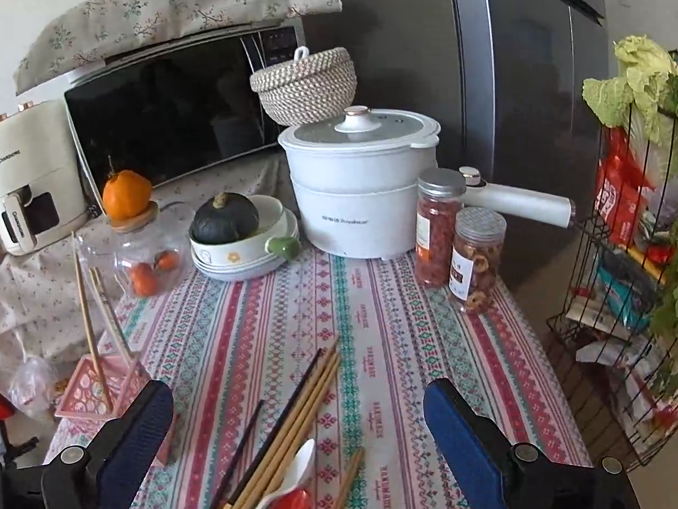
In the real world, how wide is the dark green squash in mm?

95

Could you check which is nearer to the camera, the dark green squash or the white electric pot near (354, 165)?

white electric pot

